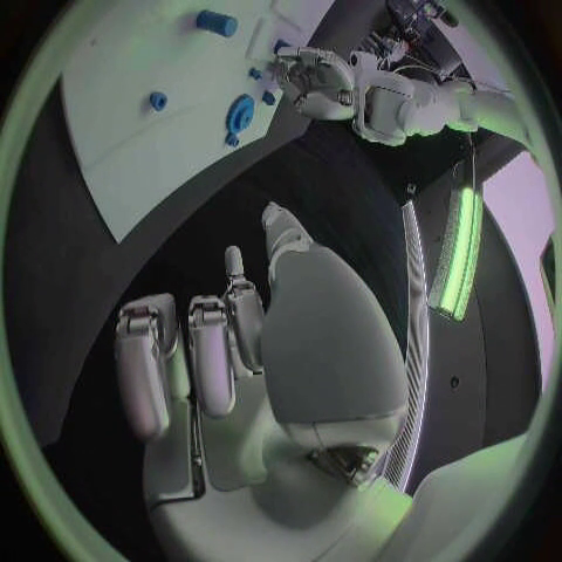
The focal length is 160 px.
pixel (221,114) vs pixel (165,206) closest = pixel (221,114)
pixel (203,144) vs pixel (151,191) closest = pixel (151,191)
depth at pixel (201,163) (mm) = 234
